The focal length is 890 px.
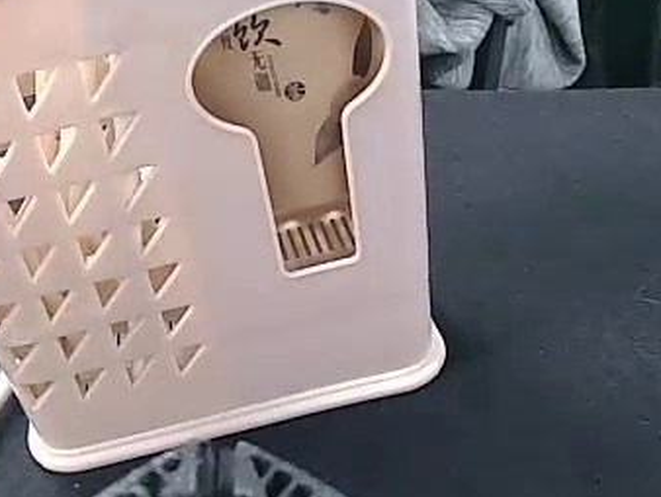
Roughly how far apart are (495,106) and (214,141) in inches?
8.78

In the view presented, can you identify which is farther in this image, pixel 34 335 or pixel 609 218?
pixel 609 218

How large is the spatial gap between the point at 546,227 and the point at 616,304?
0.162 ft

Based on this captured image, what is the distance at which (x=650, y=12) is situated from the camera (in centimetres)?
133.9

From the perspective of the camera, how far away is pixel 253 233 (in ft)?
0.824

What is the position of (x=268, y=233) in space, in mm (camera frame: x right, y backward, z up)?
(-18, -253, 4)

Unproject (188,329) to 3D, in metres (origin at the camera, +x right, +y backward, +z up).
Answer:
(-0.043, -0.264, -0.024)

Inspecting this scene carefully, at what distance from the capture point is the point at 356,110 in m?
0.239

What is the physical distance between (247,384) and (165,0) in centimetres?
12.5

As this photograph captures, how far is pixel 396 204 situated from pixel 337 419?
0.071 m

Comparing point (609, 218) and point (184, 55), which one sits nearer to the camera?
point (184, 55)

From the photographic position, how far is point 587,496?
246 millimetres

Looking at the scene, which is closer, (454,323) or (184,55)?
(184,55)

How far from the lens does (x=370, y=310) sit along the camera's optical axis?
0.911 ft

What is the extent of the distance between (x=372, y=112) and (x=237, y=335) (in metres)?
0.080

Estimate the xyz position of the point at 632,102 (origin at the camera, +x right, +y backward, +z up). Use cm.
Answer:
(13.4, -41.0, 6.4)

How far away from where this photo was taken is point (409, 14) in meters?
0.229

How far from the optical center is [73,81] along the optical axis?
0.704 ft

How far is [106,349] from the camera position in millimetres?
259

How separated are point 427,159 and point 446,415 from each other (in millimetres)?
151

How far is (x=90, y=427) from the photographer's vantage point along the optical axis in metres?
0.273
